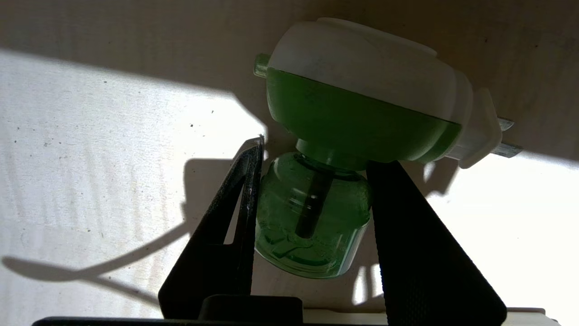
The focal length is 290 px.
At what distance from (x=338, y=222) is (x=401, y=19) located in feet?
0.293

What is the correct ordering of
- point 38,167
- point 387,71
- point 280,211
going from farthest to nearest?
point 38,167 → point 280,211 → point 387,71

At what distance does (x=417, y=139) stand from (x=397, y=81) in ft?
0.066

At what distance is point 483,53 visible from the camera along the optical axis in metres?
0.127

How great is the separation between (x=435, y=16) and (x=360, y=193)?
8.2 cm

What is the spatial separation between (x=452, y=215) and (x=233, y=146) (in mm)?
112

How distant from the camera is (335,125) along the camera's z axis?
0.096 metres

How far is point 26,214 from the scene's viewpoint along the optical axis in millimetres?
141

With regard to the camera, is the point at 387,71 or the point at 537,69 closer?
the point at 387,71

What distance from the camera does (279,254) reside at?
0.378ft

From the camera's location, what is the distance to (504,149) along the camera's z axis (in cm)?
13.6

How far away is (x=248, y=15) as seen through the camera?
0.398 feet

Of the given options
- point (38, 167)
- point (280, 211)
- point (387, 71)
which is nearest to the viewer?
point (387, 71)

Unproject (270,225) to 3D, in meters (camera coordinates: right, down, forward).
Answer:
(-0.008, 0.022, 0.113)

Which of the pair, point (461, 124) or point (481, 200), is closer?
point (461, 124)

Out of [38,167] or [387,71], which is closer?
[387,71]

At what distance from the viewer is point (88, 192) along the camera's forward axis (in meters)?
0.139

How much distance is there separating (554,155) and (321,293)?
5.22 inches

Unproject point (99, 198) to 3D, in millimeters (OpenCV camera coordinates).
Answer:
(-91, 15, 140)

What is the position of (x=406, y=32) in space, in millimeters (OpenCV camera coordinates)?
(50, -57, 125)

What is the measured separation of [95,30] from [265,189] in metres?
0.097

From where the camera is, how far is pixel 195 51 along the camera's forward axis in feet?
0.408

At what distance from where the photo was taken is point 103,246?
146 mm
